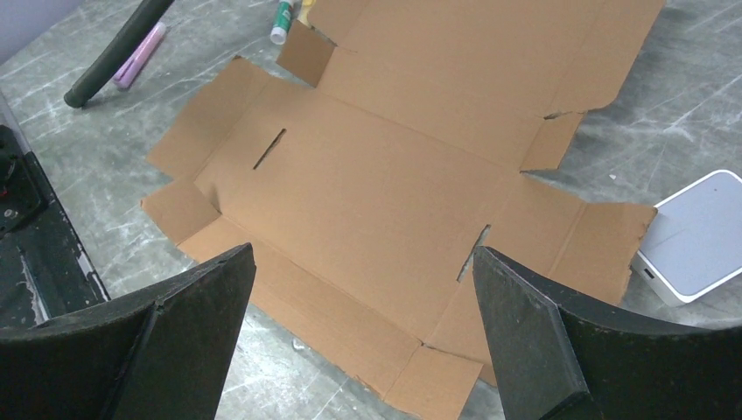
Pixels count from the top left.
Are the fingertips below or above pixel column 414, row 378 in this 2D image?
Above.
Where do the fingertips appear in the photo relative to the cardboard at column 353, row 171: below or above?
Below.
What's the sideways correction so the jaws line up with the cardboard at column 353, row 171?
0.020 m left.
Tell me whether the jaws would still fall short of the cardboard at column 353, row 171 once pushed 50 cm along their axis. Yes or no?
No.
